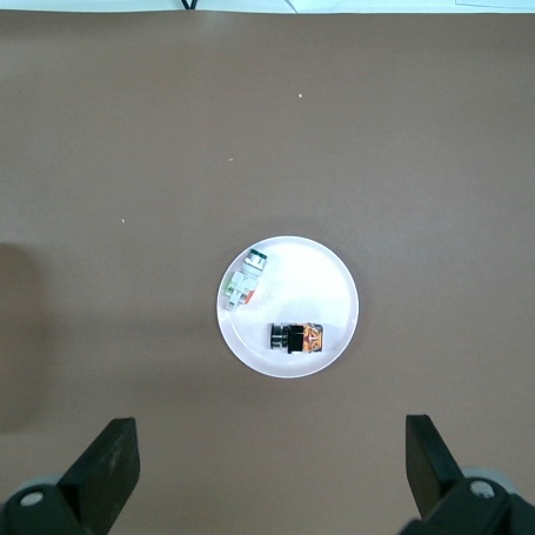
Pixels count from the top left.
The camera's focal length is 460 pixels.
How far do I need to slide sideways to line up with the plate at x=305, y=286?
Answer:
It's 0.8 in right.
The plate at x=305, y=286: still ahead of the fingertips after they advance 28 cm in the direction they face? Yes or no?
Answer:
Yes
